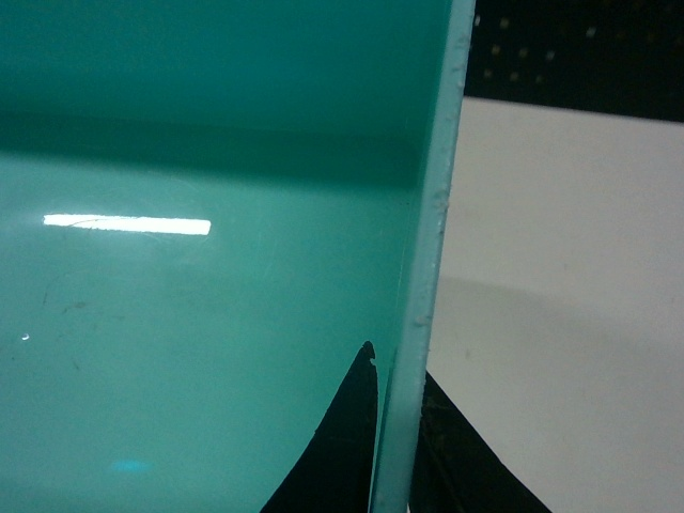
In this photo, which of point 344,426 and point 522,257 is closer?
point 344,426

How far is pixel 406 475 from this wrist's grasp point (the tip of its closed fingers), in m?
0.033

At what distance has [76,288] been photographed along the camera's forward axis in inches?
6.93

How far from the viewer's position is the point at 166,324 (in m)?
0.170

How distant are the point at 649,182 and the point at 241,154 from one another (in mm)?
280

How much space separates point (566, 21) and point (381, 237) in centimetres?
55.3

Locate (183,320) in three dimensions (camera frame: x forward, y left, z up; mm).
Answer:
(170, 66, -22)

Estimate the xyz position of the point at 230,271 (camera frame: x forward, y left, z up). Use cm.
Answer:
(17.3, 4.8, -0.3)

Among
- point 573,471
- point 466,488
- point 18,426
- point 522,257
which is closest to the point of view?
point 466,488

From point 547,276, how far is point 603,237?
52mm

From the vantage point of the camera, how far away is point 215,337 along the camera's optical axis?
0.549 ft

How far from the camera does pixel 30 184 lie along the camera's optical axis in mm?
188

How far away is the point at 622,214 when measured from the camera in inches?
11.15

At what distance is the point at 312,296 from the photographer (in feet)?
0.554

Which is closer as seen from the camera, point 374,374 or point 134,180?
point 374,374

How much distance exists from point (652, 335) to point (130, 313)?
10.70 inches

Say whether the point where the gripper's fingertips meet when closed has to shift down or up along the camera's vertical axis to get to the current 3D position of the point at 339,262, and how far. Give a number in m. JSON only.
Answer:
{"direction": "up", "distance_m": 0.024}

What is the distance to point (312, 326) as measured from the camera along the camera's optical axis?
16.6 cm

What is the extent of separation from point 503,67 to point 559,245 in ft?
1.470

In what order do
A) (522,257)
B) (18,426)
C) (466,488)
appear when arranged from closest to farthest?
(466,488) → (18,426) → (522,257)

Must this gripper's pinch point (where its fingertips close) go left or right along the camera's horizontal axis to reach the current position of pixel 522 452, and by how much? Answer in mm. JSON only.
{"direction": "right", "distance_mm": 77}

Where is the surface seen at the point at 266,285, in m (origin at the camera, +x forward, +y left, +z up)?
(0.171, 0.033, -0.008)

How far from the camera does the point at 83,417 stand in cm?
16.3

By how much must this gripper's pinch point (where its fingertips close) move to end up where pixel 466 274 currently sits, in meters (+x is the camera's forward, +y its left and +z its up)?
(0.156, -0.061, 0.018)

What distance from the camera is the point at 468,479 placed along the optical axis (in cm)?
6.5

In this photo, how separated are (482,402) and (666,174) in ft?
0.727
